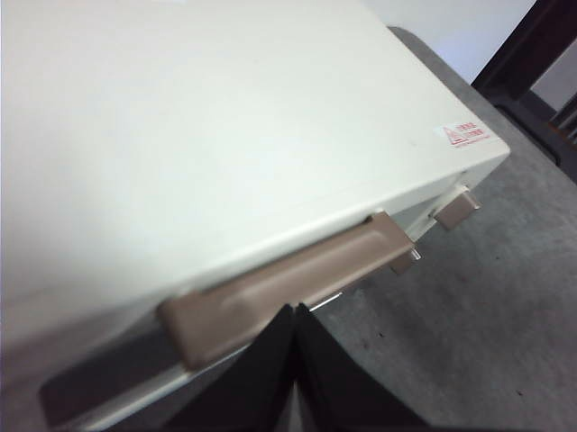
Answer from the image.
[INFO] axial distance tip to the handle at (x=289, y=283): 5 centimeters
